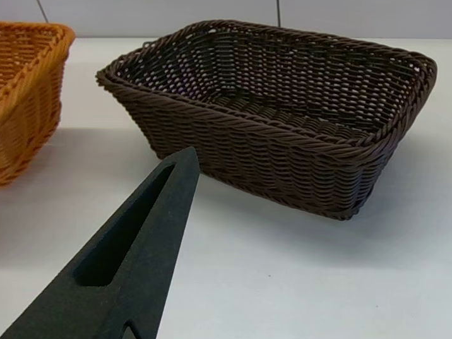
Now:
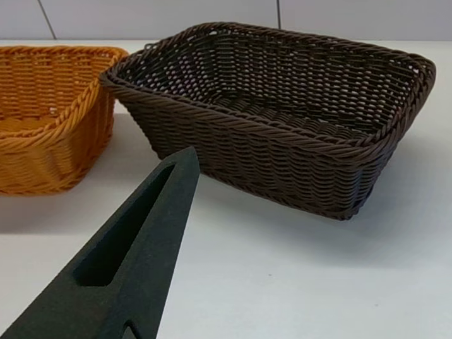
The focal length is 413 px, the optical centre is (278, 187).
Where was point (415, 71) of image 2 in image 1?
[415, 69]
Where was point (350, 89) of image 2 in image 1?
[351, 88]
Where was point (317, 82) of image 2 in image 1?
[317, 80]
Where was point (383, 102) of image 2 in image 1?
[384, 101]
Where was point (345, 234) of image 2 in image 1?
[345, 234]
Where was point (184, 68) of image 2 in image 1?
[182, 66]
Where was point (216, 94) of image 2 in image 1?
[215, 92]
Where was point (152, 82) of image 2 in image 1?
[150, 81]
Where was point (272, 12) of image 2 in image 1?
[271, 9]
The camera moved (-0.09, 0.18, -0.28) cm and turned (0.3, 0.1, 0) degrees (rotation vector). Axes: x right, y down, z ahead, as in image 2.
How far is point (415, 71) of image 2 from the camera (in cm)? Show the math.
Same point in image 1: (415, 69)
Lens distortion: small
Without the rotation = (415, 69) rotated by (-0.3, -0.1, 0) degrees = (414, 71)
Shift in x = 414 - 415 = -1 px, too small to triangulate
Depth by eye: about 41.2 cm
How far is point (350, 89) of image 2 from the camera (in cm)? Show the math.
Same point in image 1: (351, 88)
Lens distortion: small
Without the rotation = (351, 88) rotated by (-0.3, -0.1, 0) degrees = (350, 90)
Shift in y = 90 - 89 = 1 px, too small to triangulate
Depth by eye: about 46.0 cm
